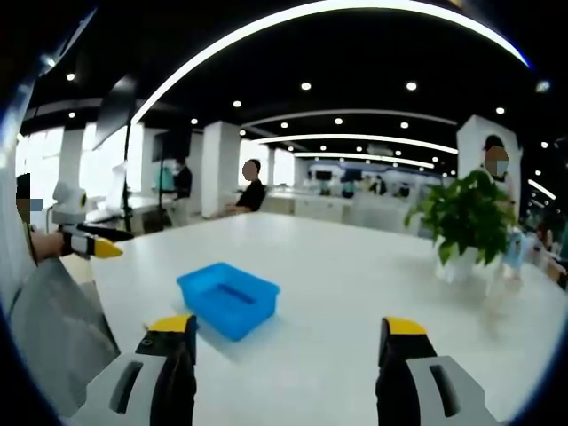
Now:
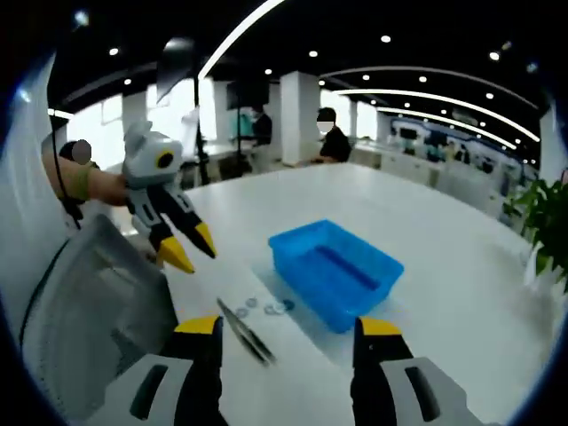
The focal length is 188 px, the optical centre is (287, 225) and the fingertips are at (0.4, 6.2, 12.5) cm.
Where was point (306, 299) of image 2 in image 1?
[209, 321]
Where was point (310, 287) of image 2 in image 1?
[211, 312]
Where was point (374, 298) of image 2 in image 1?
[257, 312]
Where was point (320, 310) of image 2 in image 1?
[218, 326]
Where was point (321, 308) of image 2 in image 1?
[219, 325]
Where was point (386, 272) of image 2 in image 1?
[263, 292]
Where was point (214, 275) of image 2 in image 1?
[138, 308]
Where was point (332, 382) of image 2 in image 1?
[235, 377]
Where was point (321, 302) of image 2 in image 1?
[218, 320]
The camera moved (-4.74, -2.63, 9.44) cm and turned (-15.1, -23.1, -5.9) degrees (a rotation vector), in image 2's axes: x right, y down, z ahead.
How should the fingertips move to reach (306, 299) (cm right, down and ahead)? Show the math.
Match in image 1: (209, 321)
Lens distortion: too large to triangulate
Depth by eye ≈ 23.2 cm
Right of the camera ≈ 2.6 cm
Down from the camera ≈ 9.6 cm
From the fingertips = (right, down, depth) − fingertips = (2.6, 9.6, 23.2) − (0.4, 6.2, 12.5) = (2.2, 3.4, 10.7) cm
Would closing now pinch that exact spot? no
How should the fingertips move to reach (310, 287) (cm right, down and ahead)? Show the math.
Match in image 1: (211, 312)
Lens distortion: too large to triangulate
Depth by eye ≈ 21.3 cm
Right of the camera ≈ 2.7 cm
Down from the camera ≈ 7.2 cm
From the fingertips = (right, down, depth) − fingertips = (2.7, 7.2, 21.3) − (0.4, 6.2, 12.5) = (2.3, 1.0, 8.8) cm
Would closing now pinch that exact spot? no
